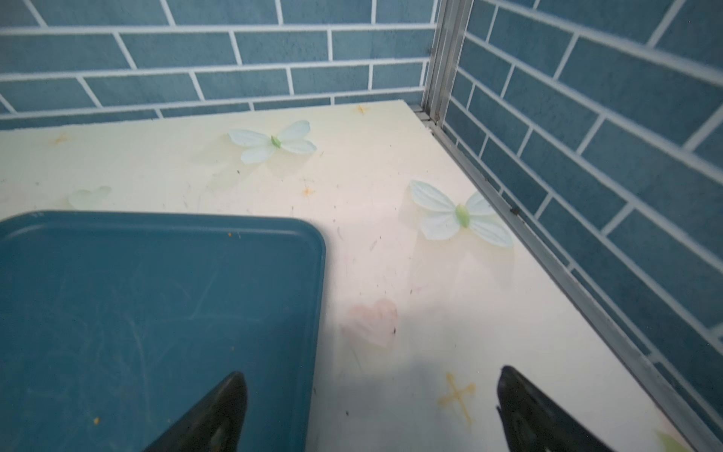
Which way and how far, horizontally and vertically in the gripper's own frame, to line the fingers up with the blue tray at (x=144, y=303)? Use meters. left: 0.149 m; down: 0.027 m
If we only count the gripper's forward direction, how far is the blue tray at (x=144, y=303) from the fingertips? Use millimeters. 74 mm
